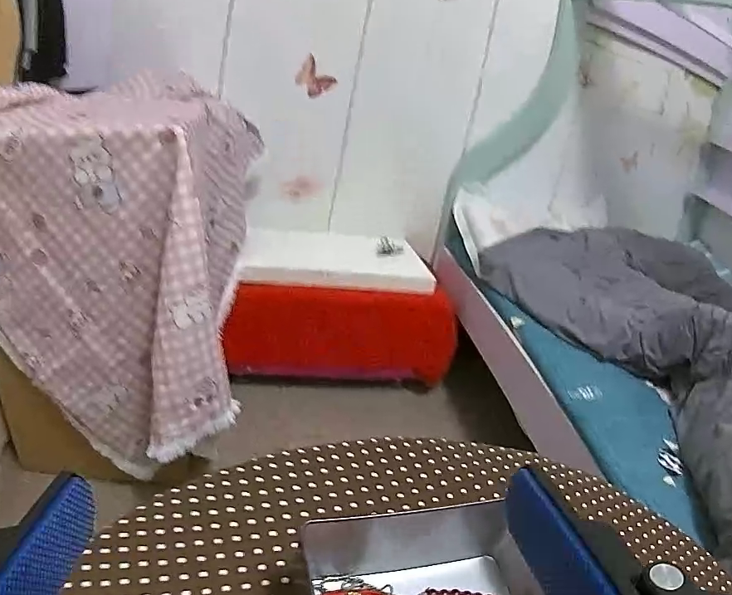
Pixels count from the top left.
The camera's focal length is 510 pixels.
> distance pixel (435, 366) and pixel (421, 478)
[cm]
121.1
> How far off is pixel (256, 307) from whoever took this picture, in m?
1.326
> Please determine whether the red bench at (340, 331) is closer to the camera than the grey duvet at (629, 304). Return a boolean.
false
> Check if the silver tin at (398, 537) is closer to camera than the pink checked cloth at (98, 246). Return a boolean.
true
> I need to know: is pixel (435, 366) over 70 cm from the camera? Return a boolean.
true
